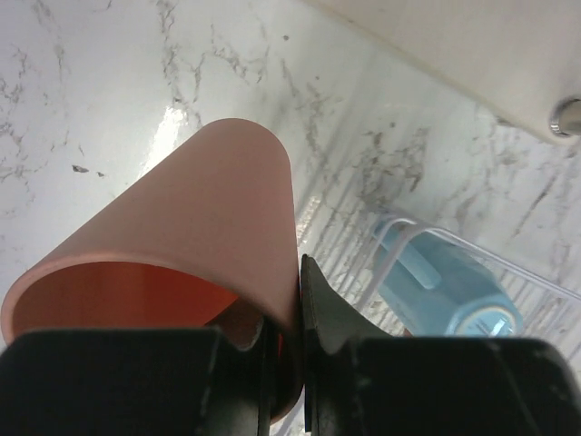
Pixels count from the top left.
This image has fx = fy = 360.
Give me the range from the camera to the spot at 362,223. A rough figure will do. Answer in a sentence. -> The photo places the spot at 362,223 at a depth of 346 millimeters.
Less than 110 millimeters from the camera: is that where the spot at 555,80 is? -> No.
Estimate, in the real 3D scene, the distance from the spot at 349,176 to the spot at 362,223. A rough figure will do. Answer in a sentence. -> The straight-line distance between the spot at 349,176 and the spot at 362,223 is 50 millimeters.
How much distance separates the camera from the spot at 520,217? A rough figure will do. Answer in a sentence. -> The camera is separated from the spot at 520,217 by 371 millimeters.
